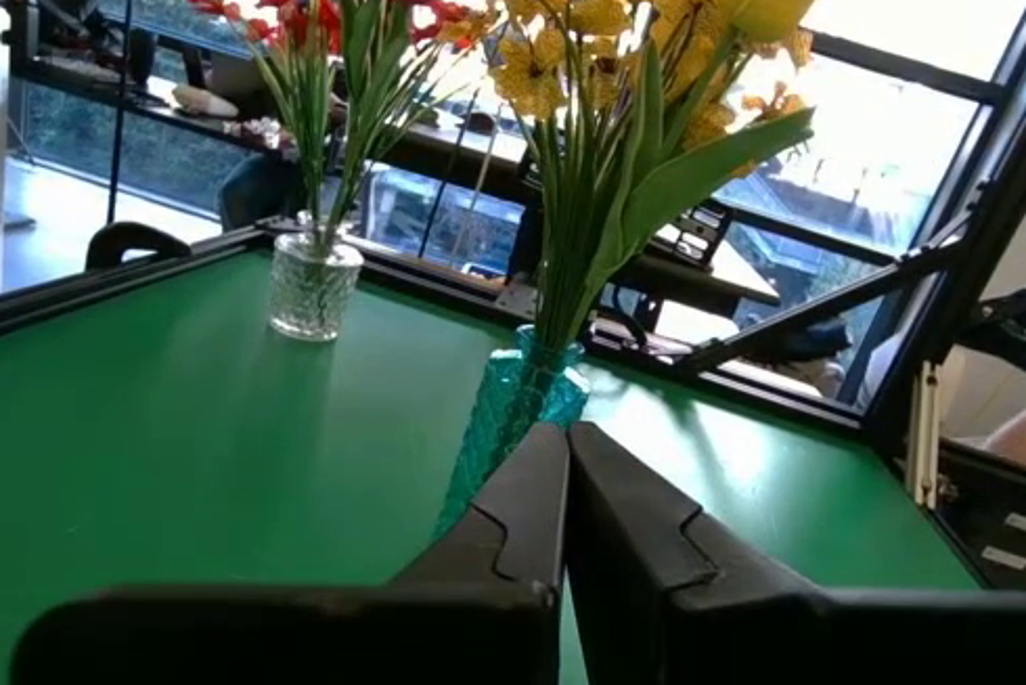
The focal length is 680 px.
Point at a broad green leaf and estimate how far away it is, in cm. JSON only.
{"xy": [685, 181], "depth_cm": 27.3}
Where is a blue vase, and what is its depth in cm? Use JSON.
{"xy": [534, 390], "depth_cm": 33.4}
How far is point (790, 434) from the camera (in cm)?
71.3
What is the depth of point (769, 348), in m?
0.843
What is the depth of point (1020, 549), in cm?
74.7
